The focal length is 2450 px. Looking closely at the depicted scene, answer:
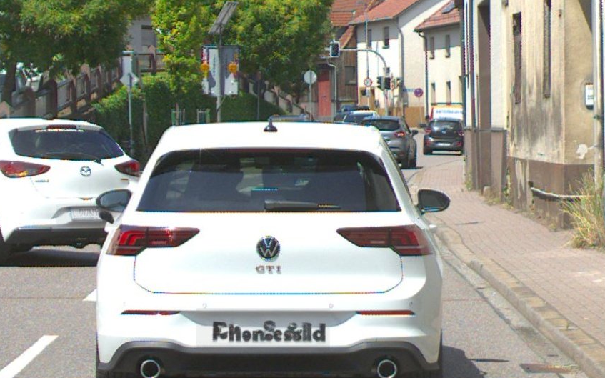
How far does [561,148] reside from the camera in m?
30.4

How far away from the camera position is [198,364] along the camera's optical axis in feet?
37.7

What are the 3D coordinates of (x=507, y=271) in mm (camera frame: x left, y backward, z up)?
(-1843, -21985, -733)

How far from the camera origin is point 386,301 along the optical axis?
11459 mm

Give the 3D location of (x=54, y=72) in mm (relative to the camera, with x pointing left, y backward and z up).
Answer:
(5898, -58370, 2764)

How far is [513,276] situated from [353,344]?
395 inches

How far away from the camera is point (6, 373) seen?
1397 cm

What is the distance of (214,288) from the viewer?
1146cm

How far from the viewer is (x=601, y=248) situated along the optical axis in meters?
23.7

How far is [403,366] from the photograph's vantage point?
11850 mm

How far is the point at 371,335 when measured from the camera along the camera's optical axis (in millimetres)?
11418

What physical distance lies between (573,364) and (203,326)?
387 cm

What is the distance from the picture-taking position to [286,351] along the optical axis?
11.4 metres

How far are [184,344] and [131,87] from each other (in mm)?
61680

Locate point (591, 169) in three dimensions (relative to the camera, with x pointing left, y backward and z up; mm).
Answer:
(-3274, -27730, 216)
